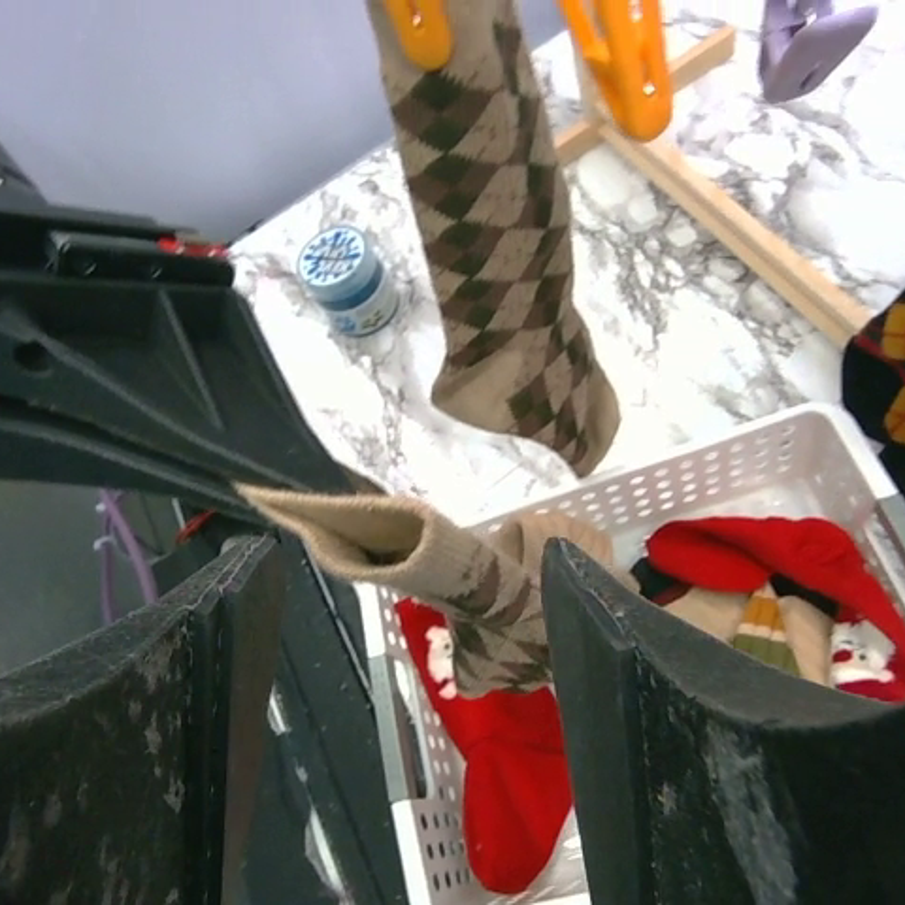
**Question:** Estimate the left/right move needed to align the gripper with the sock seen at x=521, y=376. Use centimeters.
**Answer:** Right 4.6 centimeters

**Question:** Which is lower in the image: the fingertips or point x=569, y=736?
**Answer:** Point x=569, y=736

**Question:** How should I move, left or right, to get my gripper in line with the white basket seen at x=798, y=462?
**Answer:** Right

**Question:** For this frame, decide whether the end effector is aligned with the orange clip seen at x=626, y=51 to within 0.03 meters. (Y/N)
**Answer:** N

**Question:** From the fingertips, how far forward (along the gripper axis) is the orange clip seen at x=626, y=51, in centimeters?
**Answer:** 10.6 centimeters

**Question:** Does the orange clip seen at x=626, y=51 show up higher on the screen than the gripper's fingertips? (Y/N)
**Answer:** Y

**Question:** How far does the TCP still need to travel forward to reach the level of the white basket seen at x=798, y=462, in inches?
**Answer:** 8.2 inches

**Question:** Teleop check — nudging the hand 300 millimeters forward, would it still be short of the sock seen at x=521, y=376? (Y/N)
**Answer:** N

